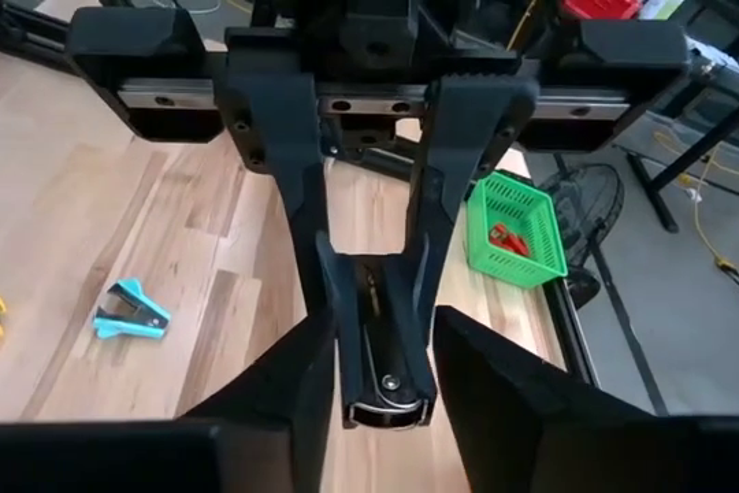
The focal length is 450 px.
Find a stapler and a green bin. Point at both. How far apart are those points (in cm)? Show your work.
Stapler: pixel (145, 322), depth ≈ 36.2 cm
Green bin: pixel (508, 203), depth ≈ 63.5 cm
Difference in the image plane ≈ 41.5 cm
Depth difference = 63.5 − 36.2 = 27.3 cm
Straight-line distance = √(difference in the image plane² + depth difference²) = √(41.5² + 27.3²) = 49.7 cm
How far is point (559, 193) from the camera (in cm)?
154.5
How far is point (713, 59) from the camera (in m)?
2.225
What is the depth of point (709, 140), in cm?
267.1
